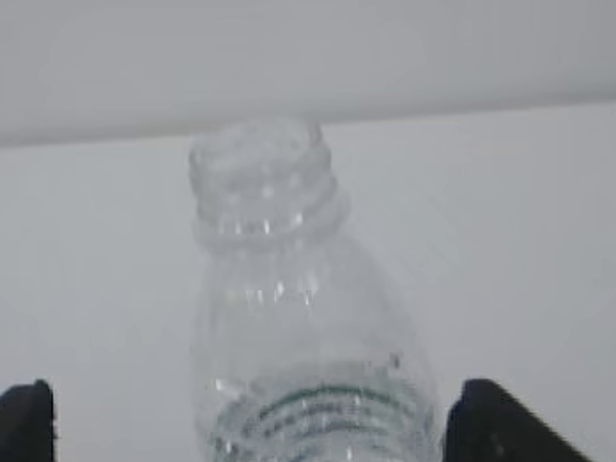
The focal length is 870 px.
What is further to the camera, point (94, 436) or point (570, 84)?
point (570, 84)

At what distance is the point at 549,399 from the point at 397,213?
0.443 ft

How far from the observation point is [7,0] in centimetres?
51.9

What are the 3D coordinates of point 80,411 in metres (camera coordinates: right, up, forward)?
(-0.092, -0.073, 0.345)

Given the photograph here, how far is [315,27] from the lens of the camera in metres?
0.514

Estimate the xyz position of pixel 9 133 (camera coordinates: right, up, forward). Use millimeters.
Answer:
(-202, 66, 577)

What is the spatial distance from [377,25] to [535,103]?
10.7 cm

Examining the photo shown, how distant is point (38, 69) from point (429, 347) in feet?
1.088

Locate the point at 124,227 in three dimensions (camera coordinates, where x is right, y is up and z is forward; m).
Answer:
(-0.097, 0.002, 0.454)

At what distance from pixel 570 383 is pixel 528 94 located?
9.77 inches

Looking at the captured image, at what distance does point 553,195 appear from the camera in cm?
42.1

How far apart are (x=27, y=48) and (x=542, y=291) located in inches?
13.83

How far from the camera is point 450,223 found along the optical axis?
41.3 cm

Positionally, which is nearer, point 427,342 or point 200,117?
point 427,342

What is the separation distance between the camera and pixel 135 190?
1.584 ft

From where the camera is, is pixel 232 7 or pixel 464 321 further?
pixel 232 7

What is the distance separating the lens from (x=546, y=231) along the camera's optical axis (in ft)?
1.311

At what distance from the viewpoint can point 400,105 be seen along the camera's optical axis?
54.0 centimetres

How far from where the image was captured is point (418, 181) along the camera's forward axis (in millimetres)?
449

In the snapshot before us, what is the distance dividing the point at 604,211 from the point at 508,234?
0.148 ft

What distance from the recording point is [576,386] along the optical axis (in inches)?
12.69
